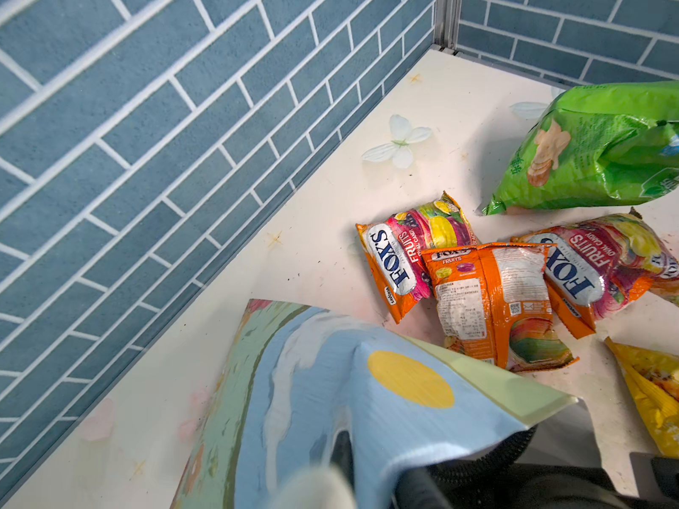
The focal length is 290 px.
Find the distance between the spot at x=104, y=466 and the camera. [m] 0.365
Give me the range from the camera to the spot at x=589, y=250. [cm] 28.4
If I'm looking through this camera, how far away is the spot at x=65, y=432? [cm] 41.9
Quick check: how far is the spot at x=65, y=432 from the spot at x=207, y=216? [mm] 363
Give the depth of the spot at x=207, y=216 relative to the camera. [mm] 421
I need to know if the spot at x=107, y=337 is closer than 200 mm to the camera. no
